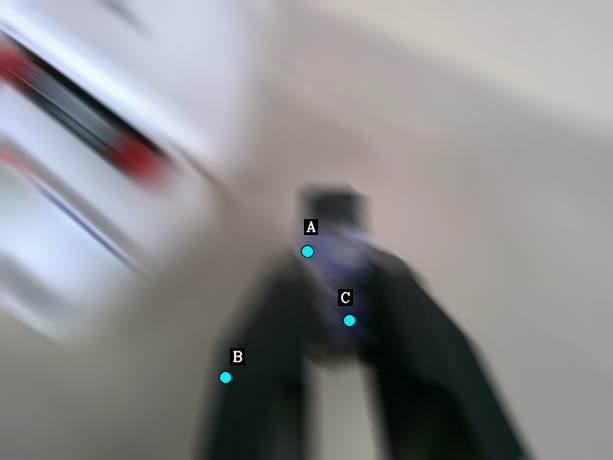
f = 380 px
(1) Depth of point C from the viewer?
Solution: 3.1 inches
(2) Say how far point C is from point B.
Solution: 1.2 inches
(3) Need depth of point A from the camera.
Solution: 3.4 inches
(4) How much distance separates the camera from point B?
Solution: 2.4 inches
